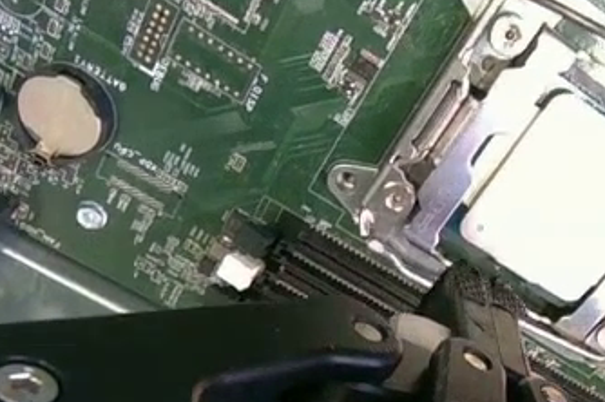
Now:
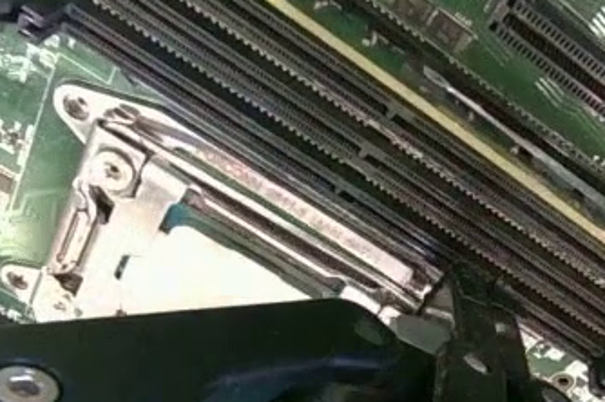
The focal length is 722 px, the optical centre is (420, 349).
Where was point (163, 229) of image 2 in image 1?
[539, 104]
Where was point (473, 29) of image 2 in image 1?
out of view
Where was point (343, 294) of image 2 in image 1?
out of view
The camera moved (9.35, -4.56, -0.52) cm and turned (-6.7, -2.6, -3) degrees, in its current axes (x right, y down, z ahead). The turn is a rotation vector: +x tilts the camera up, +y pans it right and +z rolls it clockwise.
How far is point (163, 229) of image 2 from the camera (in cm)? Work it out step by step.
In image 1: (539, 104)
Lens distortion: small
Corrected for the turn = (539, 104) rotated by (6.7, 2.6, 3) degrees = (595, 11)
Parallax in x = 595 - 163 = 432 px
Pixels from centre = 595 - 420 = 175 px
Depth = (focal length * move right - pixels from centre * move ahead) / parallax = (722 * 9.35 - 175 * (-0.52)) / 432 = (6750.7 - (-91)) / 432 = 6841.7 / 432 = 15.8 cm
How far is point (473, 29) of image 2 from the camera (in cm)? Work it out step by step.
In image 1: out of view, so can't triangulate
Estimated depth: about 12.9 cm
